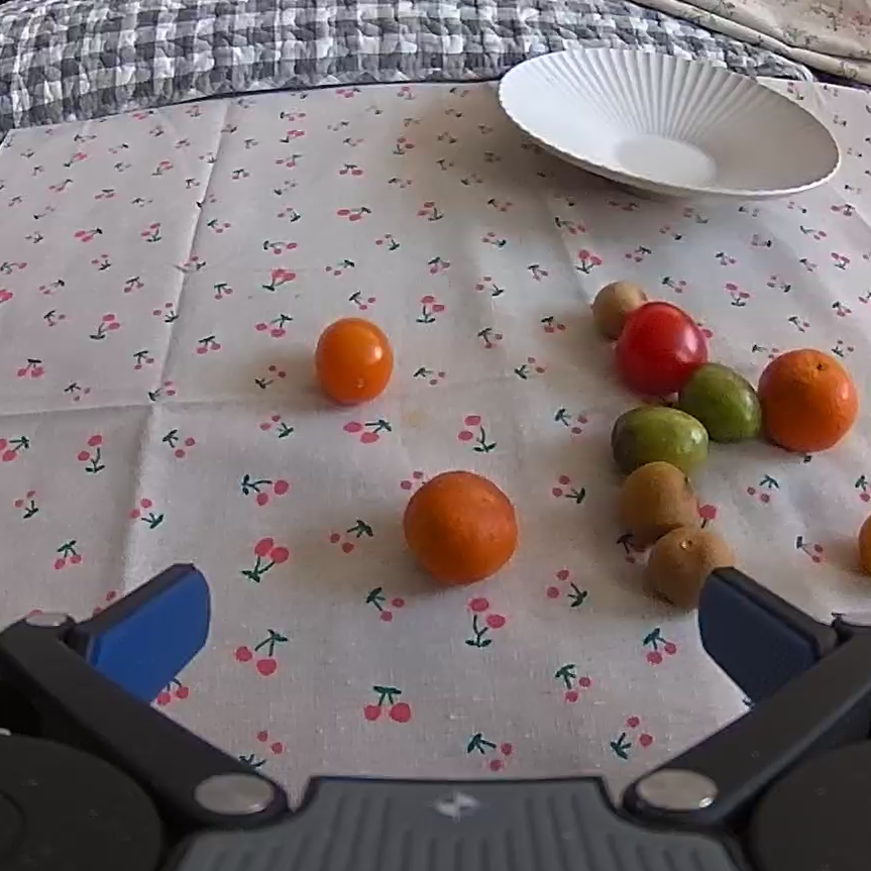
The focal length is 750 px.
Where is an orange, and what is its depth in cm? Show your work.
Location: (461, 528)
Edges: (429, 481), (492, 576)
Apparent span = √((492 − 429)² + (576 − 481)²) = 114 px
Actual span ≈ 3.6 cm
Depth = focal length × actual span ÷ apparent span = 750 × 3.6 ÷ 114 = 23.7 cm
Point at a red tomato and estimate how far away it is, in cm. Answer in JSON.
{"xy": [658, 347], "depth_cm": 29.2}
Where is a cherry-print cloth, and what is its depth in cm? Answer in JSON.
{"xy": [81, 344], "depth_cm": 31.8}
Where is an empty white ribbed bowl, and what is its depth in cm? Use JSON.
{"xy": [666, 136], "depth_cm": 47.0}
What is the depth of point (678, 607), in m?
0.234
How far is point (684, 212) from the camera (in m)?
0.418
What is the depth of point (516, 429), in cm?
29.0
